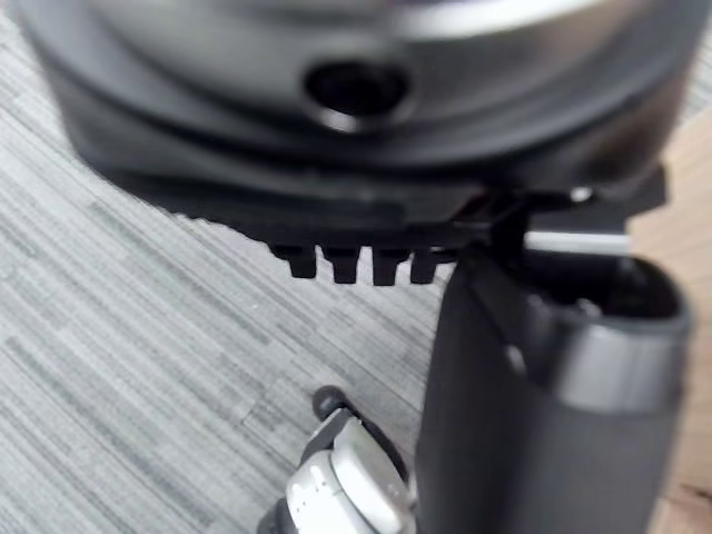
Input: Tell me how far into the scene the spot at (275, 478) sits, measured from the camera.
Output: Its depth is about 0.540 m.
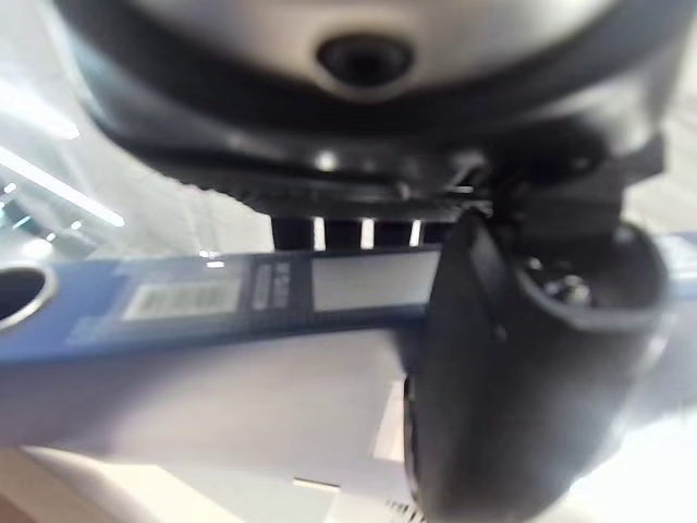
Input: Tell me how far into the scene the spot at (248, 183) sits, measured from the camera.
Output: Its depth is about 0.062 m.
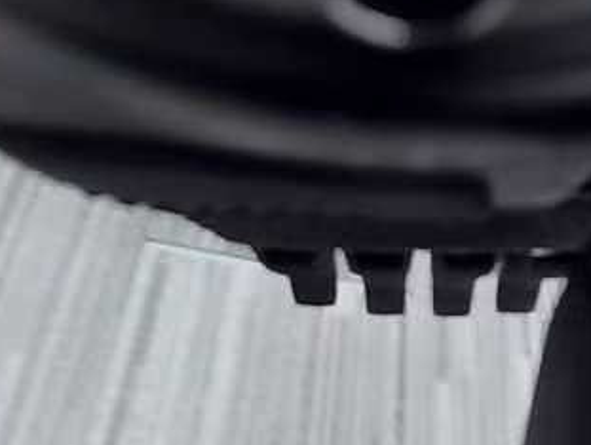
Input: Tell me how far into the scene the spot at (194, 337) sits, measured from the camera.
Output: Its depth is about 0.652 m.
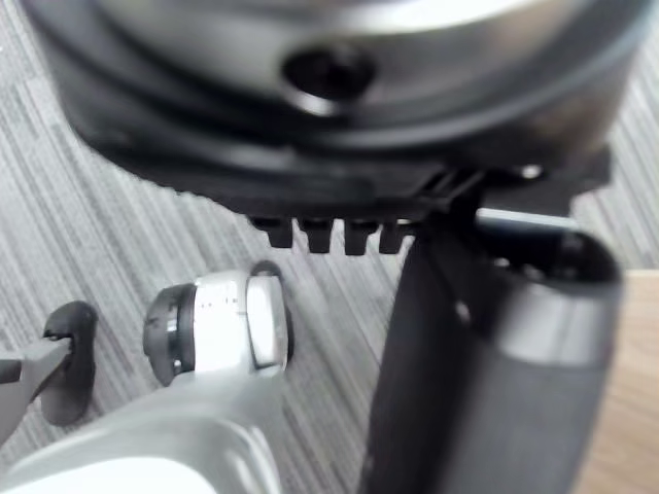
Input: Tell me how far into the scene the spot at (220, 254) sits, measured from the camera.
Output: Its depth is about 0.574 m.
